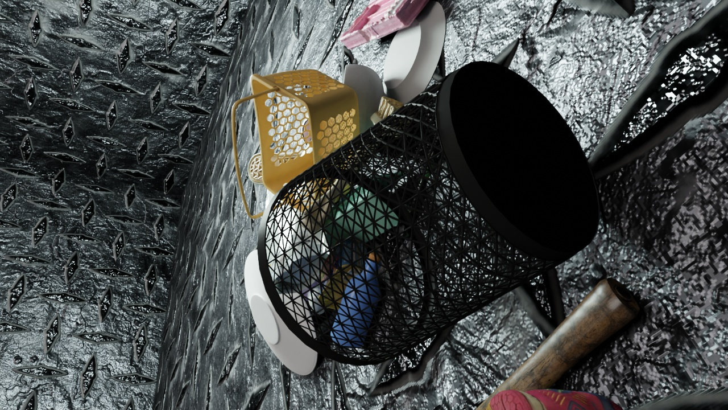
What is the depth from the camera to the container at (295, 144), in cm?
71.2
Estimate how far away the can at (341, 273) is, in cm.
77.0
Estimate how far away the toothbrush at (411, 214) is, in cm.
67.2
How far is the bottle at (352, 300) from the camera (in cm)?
71.1
